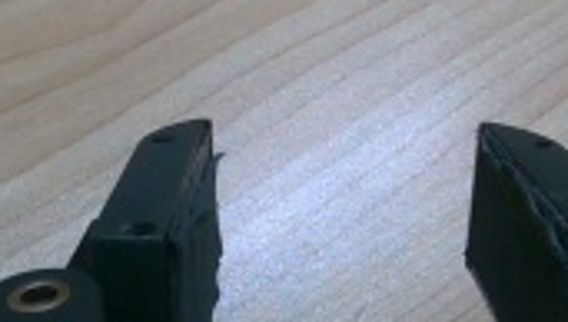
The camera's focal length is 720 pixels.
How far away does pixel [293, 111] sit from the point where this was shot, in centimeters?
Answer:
15.4
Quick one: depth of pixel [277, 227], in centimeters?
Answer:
13.9
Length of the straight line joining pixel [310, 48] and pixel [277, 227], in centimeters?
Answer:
4.6
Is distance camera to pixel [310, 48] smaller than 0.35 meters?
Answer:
Yes.
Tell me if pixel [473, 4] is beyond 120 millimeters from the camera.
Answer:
Yes.
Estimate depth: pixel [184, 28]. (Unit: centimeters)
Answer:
16.1
